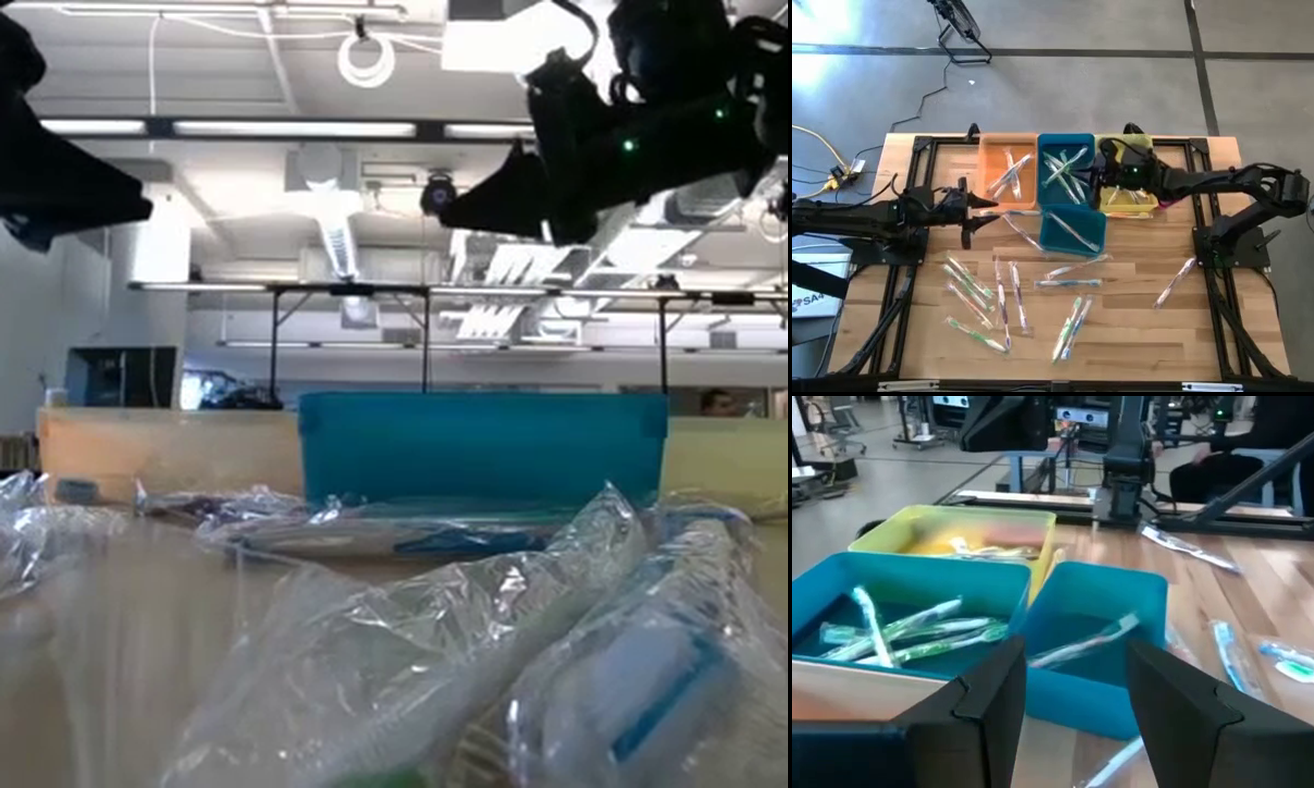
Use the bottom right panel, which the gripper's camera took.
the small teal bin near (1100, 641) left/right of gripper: Right.
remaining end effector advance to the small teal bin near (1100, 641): 23.3cm.
